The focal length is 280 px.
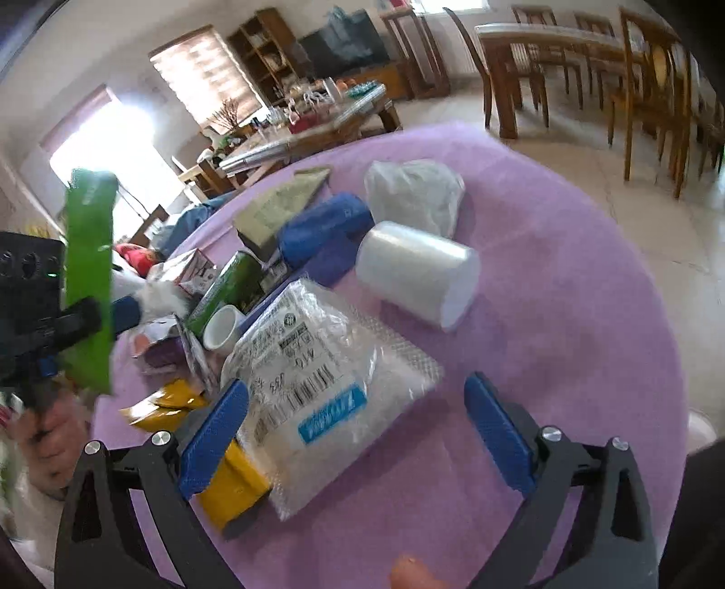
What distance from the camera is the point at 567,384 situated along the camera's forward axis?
85 mm

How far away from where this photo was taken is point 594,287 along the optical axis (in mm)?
96

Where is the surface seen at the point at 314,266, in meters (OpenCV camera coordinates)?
(-0.029, -0.026, 0.190)

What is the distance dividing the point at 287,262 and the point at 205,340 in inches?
3.34

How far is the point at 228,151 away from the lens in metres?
2.563

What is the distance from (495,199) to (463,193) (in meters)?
0.022

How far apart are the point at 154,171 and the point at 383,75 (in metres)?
2.847

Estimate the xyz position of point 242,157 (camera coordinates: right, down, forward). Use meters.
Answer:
(-0.913, -1.168, 1.886)

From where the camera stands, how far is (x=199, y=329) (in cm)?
19.9

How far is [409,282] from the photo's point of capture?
0.117 m

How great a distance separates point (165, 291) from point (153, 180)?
350.7 cm

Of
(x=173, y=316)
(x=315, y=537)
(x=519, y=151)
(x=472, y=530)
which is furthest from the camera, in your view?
(x=519, y=151)

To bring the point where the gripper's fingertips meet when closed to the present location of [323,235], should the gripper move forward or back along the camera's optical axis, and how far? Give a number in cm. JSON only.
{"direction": "forward", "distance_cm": 6.2}

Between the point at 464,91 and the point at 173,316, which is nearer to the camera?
the point at 173,316

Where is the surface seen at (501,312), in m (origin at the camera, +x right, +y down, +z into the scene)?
(0.066, 0.004, 0.117)

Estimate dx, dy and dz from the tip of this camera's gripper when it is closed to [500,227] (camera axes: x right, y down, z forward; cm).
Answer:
(8.1, -8.0, 1.1)

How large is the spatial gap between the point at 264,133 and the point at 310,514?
2558 millimetres

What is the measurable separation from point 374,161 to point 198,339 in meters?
0.226

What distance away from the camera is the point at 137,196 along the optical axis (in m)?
2.339

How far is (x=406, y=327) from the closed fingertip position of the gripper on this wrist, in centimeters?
3.5

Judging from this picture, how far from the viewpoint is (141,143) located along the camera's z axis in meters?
2.168

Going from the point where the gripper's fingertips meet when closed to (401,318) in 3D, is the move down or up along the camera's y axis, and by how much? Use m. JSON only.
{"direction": "up", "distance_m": 0.029}

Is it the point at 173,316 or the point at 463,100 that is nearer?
the point at 173,316

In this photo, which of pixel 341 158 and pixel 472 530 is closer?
pixel 472 530

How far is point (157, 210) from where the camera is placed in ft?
7.171

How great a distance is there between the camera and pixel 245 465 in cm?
11.5

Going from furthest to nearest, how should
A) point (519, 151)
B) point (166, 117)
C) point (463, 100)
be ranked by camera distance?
point (166, 117) → point (463, 100) → point (519, 151)
